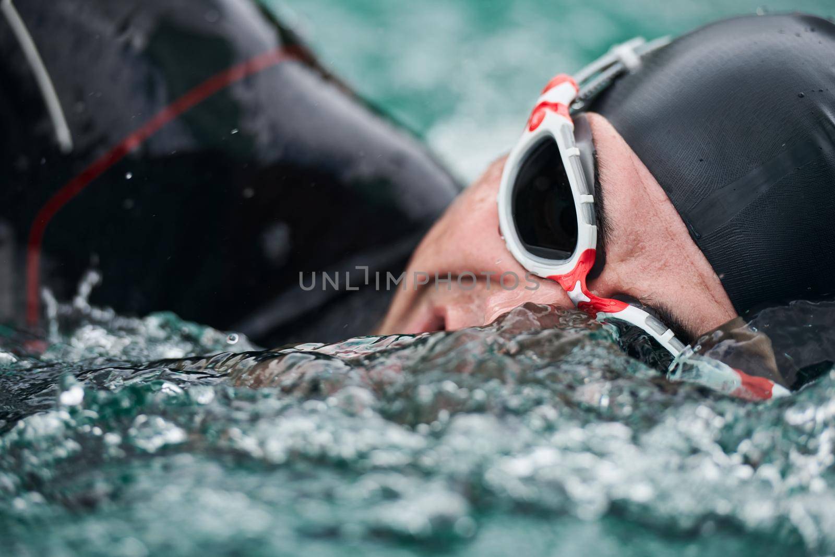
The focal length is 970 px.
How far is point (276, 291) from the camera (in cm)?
59.2
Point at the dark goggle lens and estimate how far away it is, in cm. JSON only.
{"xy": [545, 204], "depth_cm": 44.5}
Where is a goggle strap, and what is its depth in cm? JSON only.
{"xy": [612, 67], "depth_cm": 48.1}
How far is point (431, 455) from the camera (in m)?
0.338
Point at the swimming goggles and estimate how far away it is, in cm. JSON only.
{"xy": [568, 190], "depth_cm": 43.6}
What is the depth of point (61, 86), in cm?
53.8
